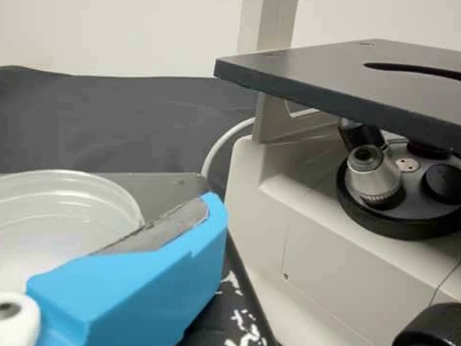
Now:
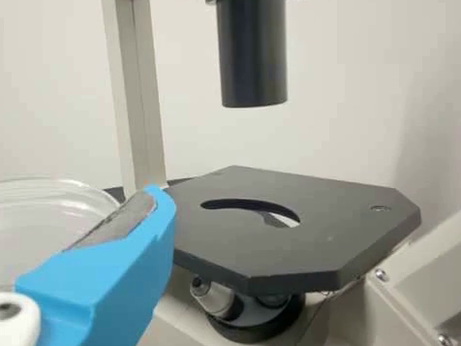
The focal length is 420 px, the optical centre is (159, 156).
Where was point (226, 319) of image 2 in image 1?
[377, 207]
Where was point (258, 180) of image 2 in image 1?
[427, 53]
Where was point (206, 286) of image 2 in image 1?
[377, 160]
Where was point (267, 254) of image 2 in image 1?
out of view
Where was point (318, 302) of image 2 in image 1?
out of view
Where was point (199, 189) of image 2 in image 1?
[351, 52]
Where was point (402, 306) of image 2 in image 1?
out of view
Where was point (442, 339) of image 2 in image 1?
out of view
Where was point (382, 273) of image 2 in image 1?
out of view
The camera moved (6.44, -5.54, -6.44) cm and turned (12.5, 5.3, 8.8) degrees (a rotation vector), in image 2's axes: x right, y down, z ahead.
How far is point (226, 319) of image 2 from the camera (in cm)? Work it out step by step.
Same point in image 1: (377, 207)
Lens distortion: small
With the camera's turn undone = (377, 207) rotated by (-12.5, -5.3, -8.8) degrees = (350, 267)
Disparity in x = 350 − 226 = 124 px
Pixels from centre = 350 − 159 = 191 px
Depth = (focal length × move right − pixels from centre × move ahead) / disparity = (420 × 6.44 − 191 × (-6.44)) / 124 = (2704.8 − (-1230.04)) / 124 = 3934.84 / 124 = 31.7 cm
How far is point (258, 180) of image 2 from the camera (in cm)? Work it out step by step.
Same point in image 1: (427, 53)
Lens distortion: small
With the camera's turn undone = (427, 53) rotated by (-12.5, -5.3, -8.8) degrees = (357, 116)
Disparity in x = 357 − 258 = 99 px
Pixels from centre = 357 − 159 = 198 px
Depth = (focal length × move right − pixels from centre × move ahead) / disparity = (420 × 6.44 − 198 × (-6.44)) / 99 = (2704.8 − (-1275.12)) / 99 = 3979.92 / 99 = 40.2 cm
